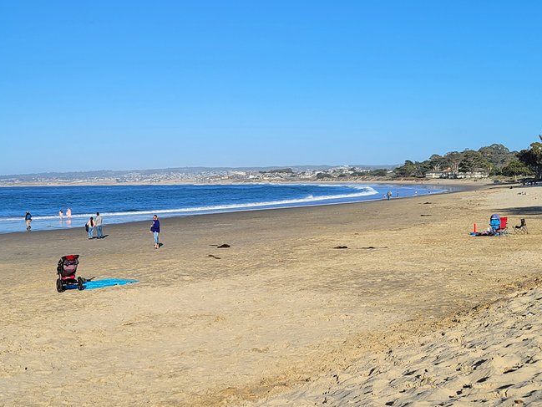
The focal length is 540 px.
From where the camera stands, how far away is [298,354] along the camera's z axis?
776cm

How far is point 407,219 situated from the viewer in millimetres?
29672

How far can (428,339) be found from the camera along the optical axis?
747 cm

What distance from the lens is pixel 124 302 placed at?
1134 centimetres

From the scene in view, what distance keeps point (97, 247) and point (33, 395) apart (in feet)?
52.0

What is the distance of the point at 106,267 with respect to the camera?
16404mm

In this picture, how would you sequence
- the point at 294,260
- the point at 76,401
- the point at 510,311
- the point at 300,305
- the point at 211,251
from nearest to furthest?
the point at 76,401
the point at 510,311
the point at 300,305
the point at 294,260
the point at 211,251

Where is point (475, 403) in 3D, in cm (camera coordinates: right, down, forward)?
(175, 171, 460)

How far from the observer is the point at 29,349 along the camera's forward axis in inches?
331

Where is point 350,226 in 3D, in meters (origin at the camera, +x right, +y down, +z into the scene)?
(3.90, 1.15, 26.63)

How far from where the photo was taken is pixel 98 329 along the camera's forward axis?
9.41 metres

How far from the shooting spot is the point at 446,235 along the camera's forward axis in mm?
20410

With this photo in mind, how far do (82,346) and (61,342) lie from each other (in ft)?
1.50

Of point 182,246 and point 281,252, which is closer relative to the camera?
point 281,252

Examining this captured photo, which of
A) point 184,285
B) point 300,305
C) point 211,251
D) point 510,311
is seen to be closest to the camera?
point 510,311

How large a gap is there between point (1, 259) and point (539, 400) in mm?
18835

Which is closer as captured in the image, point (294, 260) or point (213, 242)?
point (294, 260)

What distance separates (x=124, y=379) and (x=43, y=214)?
48.3 m

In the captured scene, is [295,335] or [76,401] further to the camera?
[295,335]

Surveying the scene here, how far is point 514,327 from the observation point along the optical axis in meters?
6.96

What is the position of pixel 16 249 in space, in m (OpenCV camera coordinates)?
(-10.31, 1.86, 22.25)

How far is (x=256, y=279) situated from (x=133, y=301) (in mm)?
3089

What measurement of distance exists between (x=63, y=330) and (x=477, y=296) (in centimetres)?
755
